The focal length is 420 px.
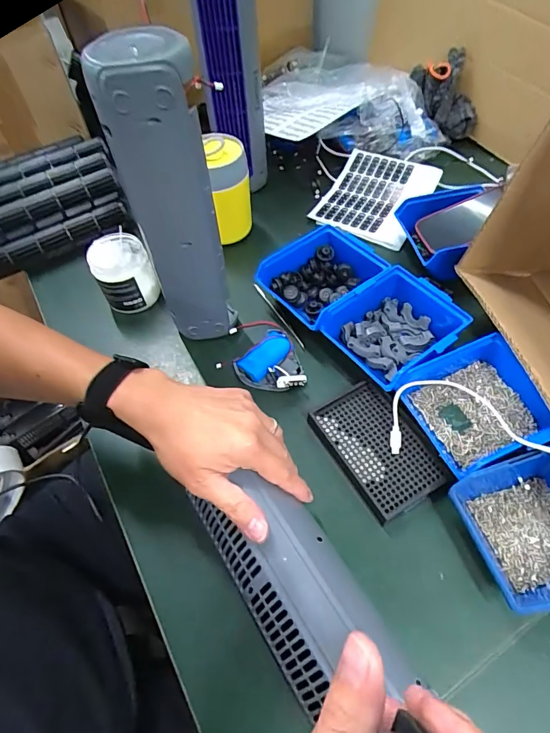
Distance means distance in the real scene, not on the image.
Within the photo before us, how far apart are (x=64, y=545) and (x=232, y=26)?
2.406 feet

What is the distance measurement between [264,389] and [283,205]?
0.381 metres

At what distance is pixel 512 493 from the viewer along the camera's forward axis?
418mm

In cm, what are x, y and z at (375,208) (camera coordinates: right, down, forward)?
(16.5, -26.0, 68.9)

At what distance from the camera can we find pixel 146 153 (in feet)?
1.175

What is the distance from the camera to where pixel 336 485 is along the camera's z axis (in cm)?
43.5

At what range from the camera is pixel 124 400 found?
347mm

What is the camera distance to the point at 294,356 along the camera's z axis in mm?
535

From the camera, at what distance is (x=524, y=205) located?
0.443m

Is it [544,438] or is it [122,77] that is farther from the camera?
[544,438]

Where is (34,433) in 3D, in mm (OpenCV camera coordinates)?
(-611, 170, 1068)

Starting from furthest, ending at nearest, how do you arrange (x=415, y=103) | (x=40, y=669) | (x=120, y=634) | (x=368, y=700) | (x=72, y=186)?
(x=415, y=103)
(x=72, y=186)
(x=120, y=634)
(x=40, y=669)
(x=368, y=700)

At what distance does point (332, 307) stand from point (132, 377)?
0.241 meters

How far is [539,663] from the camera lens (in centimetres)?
35.0

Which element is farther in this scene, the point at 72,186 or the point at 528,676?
the point at 72,186

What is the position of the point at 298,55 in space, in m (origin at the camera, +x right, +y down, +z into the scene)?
(0.053, -0.713, 0.961)

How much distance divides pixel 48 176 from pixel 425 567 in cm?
73.2

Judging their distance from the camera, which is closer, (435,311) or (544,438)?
(544,438)

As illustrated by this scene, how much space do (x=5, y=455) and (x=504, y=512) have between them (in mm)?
626

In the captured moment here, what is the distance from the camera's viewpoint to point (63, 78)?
76.2 centimetres

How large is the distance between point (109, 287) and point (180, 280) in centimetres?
11.4

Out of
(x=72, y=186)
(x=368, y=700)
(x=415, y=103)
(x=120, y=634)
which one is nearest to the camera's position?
(x=368, y=700)

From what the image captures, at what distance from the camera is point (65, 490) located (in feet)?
1.896
